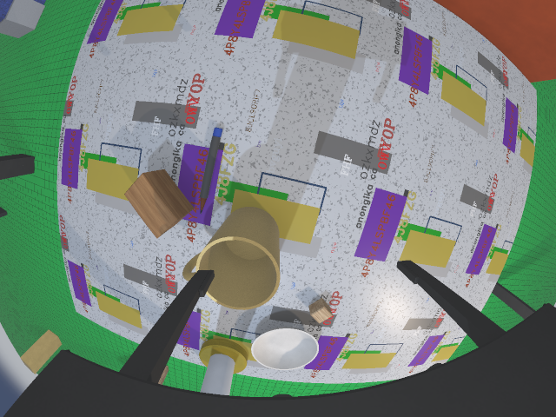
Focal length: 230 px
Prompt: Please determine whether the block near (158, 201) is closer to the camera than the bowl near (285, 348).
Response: Yes.

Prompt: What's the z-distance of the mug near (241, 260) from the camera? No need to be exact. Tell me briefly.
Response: 299 mm, roughly.

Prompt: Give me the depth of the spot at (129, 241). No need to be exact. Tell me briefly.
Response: Approximately 305 mm.

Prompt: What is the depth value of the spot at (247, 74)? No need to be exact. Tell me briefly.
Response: It's 252 mm away.

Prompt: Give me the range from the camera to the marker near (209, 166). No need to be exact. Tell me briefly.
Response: Roughly 269 mm from the viewpoint.

